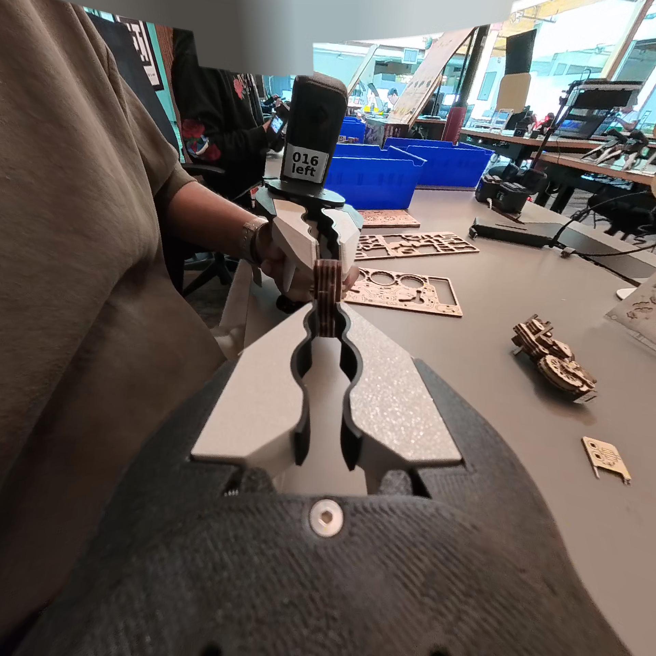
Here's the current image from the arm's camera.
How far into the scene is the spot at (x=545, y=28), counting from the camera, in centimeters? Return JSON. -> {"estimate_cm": 443}
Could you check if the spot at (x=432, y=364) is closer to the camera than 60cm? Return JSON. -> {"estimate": true}
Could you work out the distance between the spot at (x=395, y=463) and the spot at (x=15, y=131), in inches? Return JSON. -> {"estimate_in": 9}
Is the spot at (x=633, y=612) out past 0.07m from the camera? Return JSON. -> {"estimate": true}
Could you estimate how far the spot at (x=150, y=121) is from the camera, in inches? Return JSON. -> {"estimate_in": 11}
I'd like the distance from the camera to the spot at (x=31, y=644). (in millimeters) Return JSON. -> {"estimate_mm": 40}
